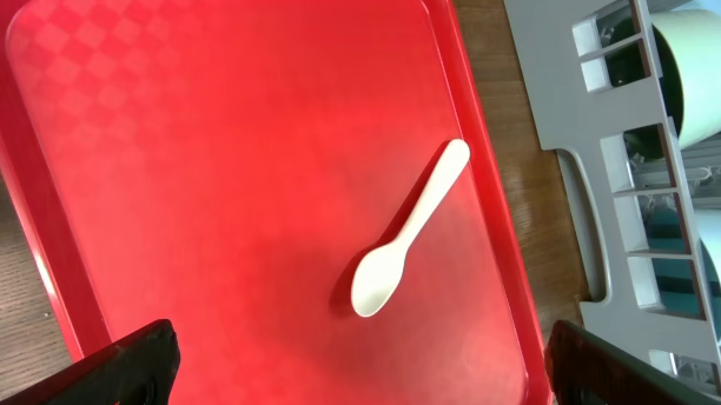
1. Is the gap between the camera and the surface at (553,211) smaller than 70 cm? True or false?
true
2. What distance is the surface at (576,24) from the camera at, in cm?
It's 30.0 cm away.
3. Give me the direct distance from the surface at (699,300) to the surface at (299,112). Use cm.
Just about 32.0 cm.
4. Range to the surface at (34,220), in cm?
About 18.5 cm.
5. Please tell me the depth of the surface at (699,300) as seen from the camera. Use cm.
The camera is 27.5 cm from the surface at (699,300).
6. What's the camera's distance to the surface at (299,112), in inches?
Maybe 10.1 in.
